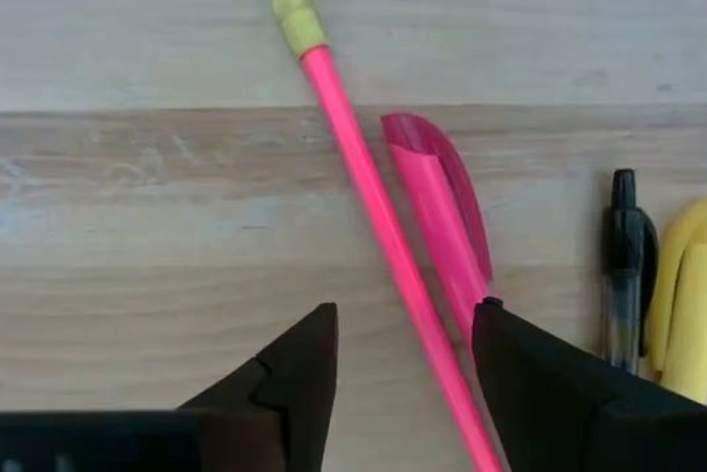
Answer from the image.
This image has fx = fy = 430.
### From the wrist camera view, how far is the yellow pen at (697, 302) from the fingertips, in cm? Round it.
9 cm.

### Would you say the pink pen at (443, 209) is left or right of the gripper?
Right.

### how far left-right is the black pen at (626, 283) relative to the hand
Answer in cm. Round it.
Right: 7 cm.

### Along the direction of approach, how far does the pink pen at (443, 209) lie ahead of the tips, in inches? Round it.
1 in.

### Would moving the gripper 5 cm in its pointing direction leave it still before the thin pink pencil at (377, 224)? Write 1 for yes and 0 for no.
0

